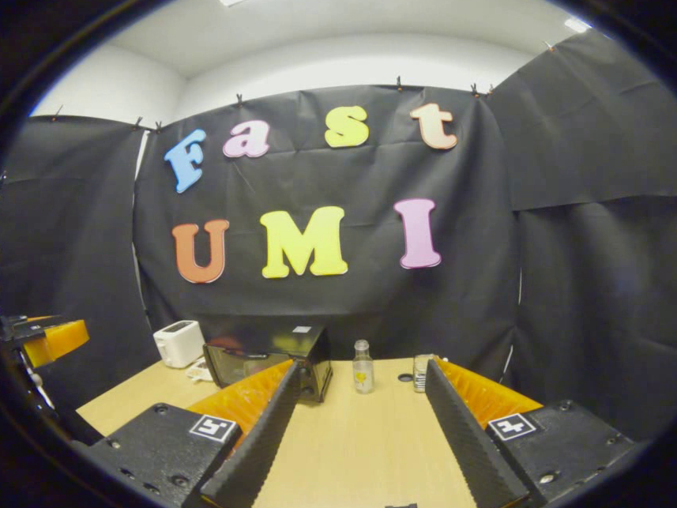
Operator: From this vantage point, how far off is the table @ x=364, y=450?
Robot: 395 mm.
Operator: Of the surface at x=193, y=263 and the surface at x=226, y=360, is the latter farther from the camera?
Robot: Nope.
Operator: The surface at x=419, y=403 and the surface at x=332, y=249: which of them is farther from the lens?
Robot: The surface at x=332, y=249.
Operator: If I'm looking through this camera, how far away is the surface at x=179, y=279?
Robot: 1143 mm.
